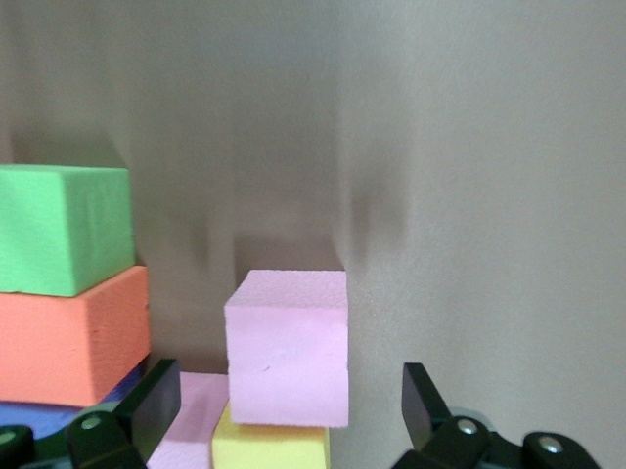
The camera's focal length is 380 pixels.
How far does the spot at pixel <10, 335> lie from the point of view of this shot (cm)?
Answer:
18.6 cm
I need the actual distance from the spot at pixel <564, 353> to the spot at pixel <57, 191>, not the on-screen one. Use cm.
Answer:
29.4 cm
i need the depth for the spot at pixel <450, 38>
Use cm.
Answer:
20.1 cm
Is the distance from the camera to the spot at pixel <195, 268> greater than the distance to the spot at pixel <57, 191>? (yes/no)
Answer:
yes
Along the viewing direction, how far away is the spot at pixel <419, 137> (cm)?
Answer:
21.2 cm
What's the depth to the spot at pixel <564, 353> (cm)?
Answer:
23.4 cm
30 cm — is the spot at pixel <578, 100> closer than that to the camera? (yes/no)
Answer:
yes
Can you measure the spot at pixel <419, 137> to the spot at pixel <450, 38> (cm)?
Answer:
5.3 cm
